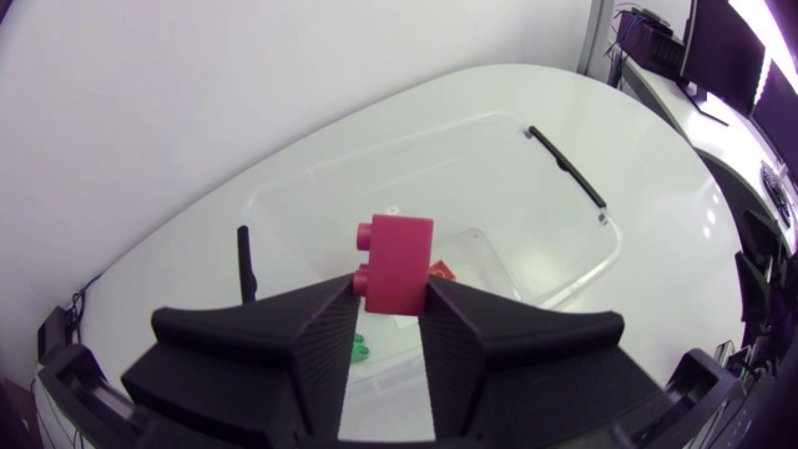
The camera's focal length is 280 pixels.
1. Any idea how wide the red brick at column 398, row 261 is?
Best guess: 2.2 cm.
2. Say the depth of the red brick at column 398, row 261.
Around 9.7 cm.
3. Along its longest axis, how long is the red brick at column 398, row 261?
I'd put the red brick at column 398, row 261 at 3.6 cm.
